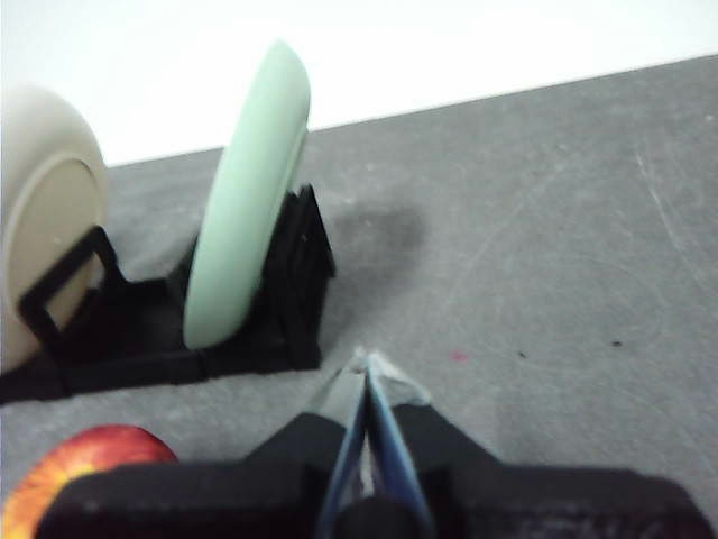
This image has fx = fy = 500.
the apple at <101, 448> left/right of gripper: left
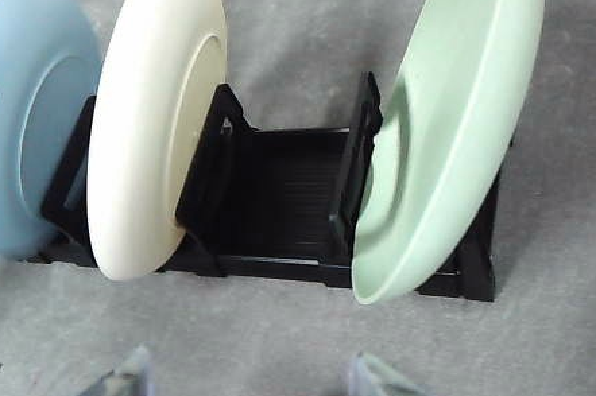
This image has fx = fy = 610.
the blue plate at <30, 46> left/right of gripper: left
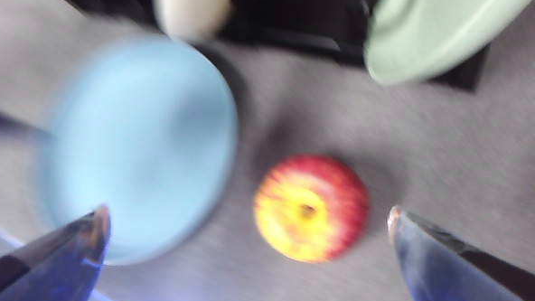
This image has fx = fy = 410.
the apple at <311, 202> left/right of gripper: right
